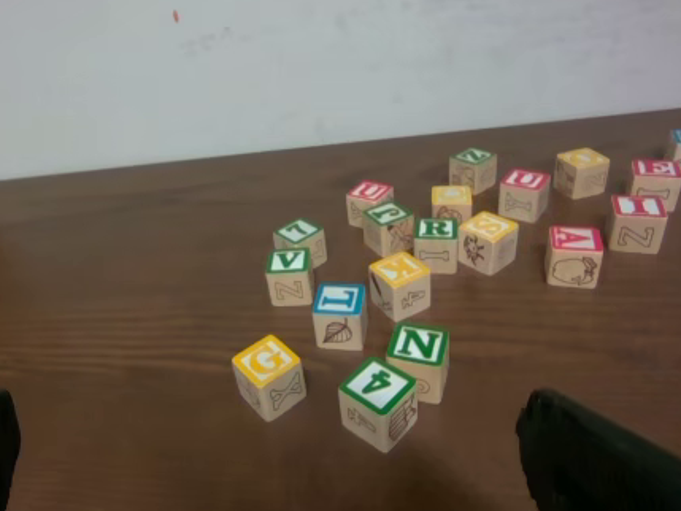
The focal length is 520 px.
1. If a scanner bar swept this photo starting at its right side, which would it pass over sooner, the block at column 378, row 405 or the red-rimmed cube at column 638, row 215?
the red-rimmed cube
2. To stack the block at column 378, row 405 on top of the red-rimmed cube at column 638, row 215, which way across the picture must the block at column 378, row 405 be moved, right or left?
right
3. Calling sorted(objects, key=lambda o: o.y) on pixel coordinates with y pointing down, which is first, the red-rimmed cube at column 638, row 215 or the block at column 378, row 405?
the red-rimmed cube
